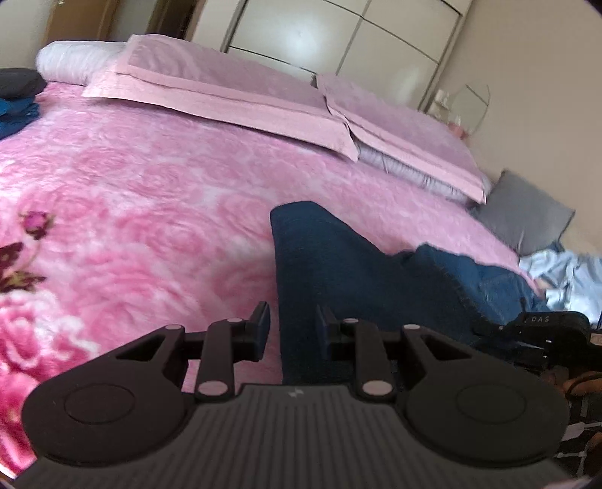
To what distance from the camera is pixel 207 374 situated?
0.07m

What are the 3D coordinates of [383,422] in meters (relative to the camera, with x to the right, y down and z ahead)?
(0.019, 0.038, 0.049)

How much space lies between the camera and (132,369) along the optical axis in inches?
2.42

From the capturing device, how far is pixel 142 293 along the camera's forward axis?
189 millimetres

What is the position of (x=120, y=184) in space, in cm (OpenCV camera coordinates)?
(-21.4, -7.3, 29.5)

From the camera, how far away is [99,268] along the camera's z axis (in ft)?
0.61

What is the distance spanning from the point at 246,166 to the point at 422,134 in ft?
2.20

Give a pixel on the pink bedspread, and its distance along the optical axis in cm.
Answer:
(150, 196), 30.1 cm

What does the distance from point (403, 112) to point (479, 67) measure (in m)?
1.39

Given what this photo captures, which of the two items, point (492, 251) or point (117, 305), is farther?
point (492, 251)

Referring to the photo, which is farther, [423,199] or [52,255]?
[423,199]

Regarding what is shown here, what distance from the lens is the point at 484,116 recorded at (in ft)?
4.64

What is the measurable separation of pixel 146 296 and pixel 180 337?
12.5 cm

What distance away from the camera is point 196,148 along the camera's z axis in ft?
1.57

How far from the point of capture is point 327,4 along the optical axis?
147.5 cm

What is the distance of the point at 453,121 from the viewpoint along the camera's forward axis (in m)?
1.63

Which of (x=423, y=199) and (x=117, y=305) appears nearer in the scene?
(x=117, y=305)

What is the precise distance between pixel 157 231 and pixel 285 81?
2.131ft
